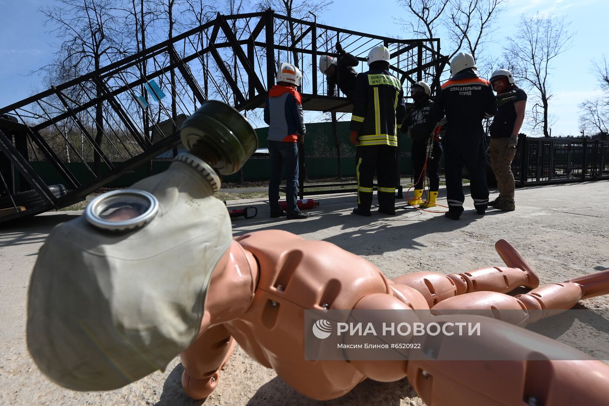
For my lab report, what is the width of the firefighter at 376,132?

0.48 meters

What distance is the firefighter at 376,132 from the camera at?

I'd estimate 4.07 meters.

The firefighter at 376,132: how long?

Probably 1.77 meters.

